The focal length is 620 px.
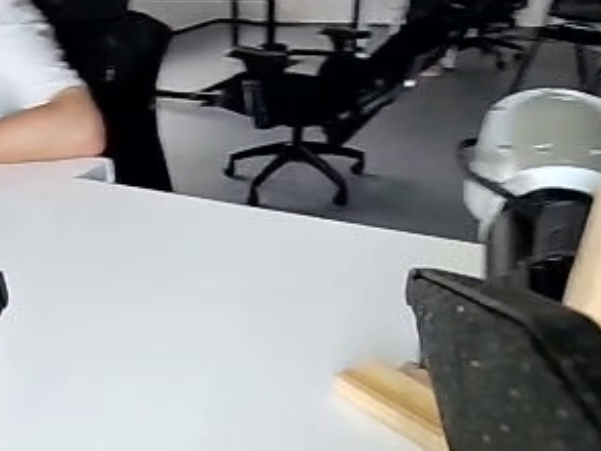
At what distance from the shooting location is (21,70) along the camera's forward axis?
0.884 metres

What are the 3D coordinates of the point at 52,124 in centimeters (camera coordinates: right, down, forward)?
(-35.2, -14.6, 84.2)

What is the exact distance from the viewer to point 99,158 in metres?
0.876

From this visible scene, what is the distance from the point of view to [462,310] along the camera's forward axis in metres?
0.084

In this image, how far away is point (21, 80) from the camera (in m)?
0.885

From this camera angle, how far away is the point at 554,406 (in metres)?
0.066

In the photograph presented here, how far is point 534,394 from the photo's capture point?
0.227ft

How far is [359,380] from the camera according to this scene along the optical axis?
1.424 ft

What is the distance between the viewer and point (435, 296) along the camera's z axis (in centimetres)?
9.2

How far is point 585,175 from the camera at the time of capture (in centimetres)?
33.4
